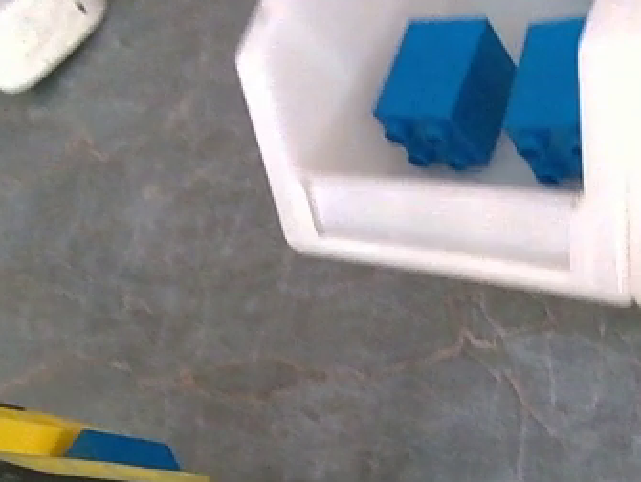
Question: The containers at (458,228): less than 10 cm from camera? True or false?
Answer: false

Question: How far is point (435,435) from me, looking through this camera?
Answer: 23 cm

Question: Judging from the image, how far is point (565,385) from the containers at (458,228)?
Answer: 6 cm

